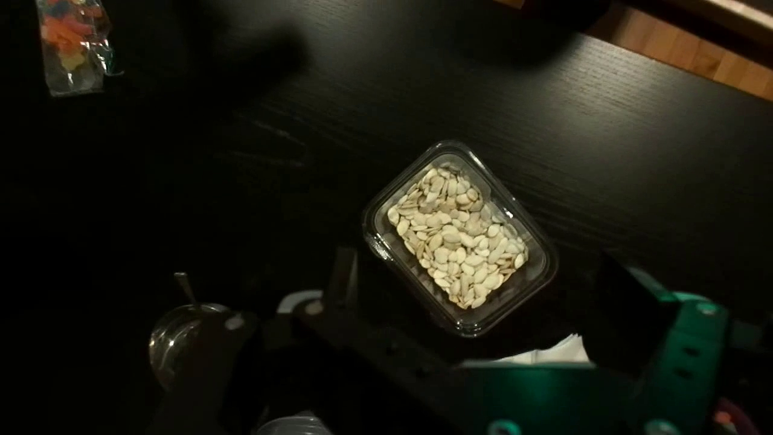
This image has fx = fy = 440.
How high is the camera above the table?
Approx. 0.516 m
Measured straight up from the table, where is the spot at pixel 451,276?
Approx. 0.031 m
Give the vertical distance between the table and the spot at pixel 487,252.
Approx. 0.026 m
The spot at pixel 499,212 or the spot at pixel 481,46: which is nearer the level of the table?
The spot at pixel 481,46
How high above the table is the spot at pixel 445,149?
Approx. 0.020 m
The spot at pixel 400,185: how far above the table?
Approx. 0.039 m
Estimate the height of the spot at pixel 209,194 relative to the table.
Approx. 0.000 m
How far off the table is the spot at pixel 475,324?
Approx. 0.058 m
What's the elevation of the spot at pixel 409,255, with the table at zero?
Approx. 0.025 m
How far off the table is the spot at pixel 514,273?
Approx. 0.024 m
